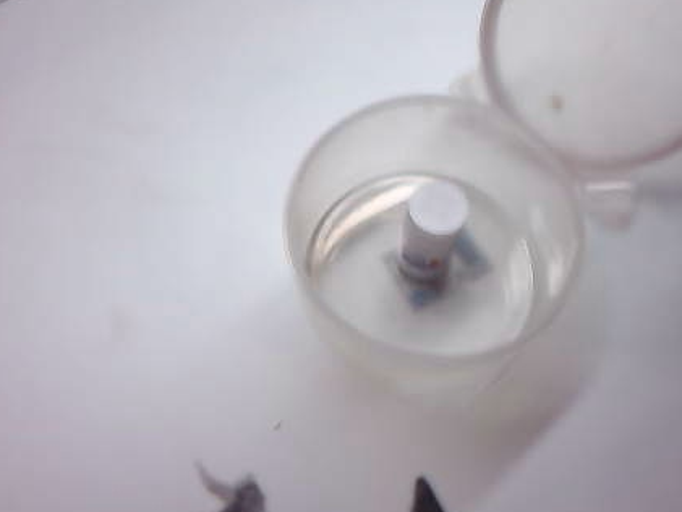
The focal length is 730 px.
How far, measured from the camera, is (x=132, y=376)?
1.341ft

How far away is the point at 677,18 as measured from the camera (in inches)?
14.88

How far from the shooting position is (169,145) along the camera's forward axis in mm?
466

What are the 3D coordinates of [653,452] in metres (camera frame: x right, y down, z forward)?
(0.170, 0.107, 0.395)

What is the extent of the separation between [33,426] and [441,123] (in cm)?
26.9

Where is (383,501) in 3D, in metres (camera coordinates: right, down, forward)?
(0.022, 0.125, 0.384)

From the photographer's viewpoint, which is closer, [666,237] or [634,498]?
[634,498]

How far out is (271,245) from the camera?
17.32 inches

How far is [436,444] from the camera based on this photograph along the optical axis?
396 mm

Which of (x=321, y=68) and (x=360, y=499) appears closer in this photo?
(x=360, y=499)

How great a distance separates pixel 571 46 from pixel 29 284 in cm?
33.1

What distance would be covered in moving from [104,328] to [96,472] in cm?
7.5

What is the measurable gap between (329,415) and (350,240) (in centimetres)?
10.3

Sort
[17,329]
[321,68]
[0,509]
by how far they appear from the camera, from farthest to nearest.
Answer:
[321,68], [17,329], [0,509]

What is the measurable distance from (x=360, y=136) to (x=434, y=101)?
0.047 m

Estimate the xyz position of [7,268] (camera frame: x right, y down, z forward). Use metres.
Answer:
(-0.184, 0.006, 0.432)

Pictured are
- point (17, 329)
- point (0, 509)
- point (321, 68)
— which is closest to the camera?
point (0, 509)

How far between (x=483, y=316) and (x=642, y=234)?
118 mm

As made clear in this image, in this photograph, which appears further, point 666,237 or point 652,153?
point 666,237

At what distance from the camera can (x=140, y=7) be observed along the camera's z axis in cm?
50.8

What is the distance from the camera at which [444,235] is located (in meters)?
0.371

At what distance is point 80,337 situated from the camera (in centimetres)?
41.7

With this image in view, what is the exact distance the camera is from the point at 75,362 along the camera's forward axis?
1.351 ft
